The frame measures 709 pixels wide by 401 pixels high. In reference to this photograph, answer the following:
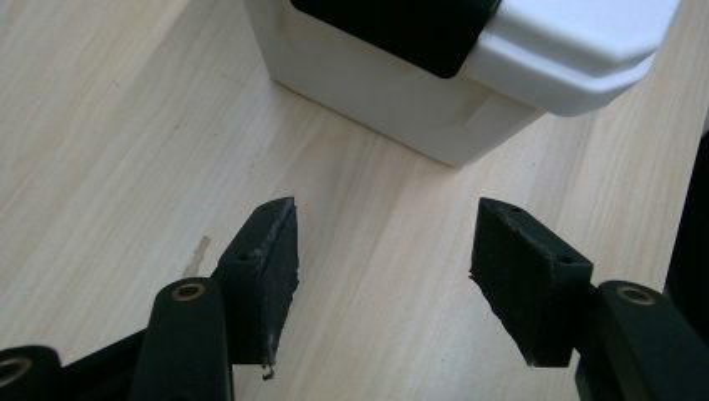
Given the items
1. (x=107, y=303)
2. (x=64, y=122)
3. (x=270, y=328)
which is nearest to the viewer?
(x=270, y=328)

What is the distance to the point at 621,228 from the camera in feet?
0.819

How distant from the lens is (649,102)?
273 mm

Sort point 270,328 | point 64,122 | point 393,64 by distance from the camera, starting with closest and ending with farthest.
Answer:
point 270,328
point 393,64
point 64,122

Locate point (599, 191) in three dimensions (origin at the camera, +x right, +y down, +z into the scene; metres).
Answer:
(0.173, -0.007, 0.254)

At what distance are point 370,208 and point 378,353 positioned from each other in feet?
0.299

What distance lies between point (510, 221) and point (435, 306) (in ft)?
0.516

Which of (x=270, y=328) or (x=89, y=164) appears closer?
(x=270, y=328)

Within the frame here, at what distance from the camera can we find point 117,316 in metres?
0.218

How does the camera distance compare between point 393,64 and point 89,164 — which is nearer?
point 393,64

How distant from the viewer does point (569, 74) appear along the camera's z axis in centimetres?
11.5

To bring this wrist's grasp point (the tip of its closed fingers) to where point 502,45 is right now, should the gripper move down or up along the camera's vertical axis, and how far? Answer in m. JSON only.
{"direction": "up", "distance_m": 0.057}

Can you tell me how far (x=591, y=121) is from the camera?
266mm

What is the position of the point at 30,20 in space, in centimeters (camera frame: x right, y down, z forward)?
(-23.2, -12.9, 25.9)

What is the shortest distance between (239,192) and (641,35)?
0.696 feet

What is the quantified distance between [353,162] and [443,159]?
60 millimetres

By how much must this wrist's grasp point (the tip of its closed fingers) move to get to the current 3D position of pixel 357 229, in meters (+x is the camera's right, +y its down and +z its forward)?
(-0.008, 0.011, 0.124)

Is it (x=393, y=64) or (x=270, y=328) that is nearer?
(x=270, y=328)

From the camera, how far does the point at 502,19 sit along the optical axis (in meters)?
0.111

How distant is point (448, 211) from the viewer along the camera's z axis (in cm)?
24.4

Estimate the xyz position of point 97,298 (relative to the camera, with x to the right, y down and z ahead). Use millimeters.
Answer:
(-156, 59, 219)

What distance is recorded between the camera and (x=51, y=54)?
0.833ft

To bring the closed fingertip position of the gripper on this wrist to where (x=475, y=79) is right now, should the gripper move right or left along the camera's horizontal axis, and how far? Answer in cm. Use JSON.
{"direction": "right", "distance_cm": 3.4}

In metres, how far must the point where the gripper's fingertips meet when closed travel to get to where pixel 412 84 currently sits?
0.087

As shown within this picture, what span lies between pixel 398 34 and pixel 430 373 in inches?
7.59

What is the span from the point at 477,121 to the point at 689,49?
246 millimetres

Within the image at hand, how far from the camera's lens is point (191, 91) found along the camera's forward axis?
252mm
